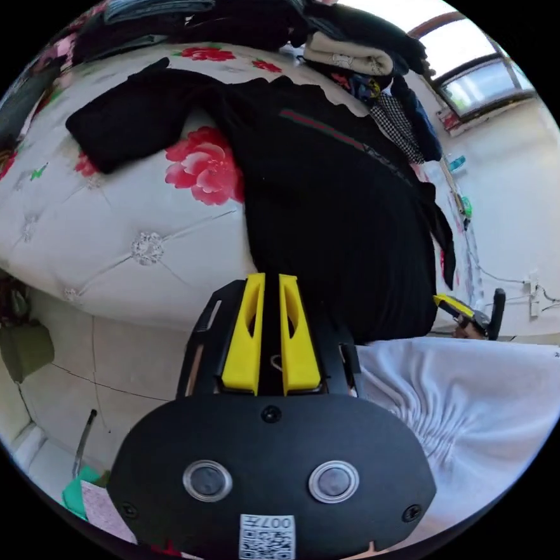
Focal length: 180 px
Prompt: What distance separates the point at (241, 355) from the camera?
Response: 70 millimeters

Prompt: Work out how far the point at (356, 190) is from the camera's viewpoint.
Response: 270 millimeters

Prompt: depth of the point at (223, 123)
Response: 188 millimeters

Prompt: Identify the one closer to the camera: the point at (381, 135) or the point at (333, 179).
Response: The point at (333, 179)

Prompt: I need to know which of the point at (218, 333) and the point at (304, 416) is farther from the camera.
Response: The point at (218, 333)

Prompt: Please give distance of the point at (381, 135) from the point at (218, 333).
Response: 650 millimeters

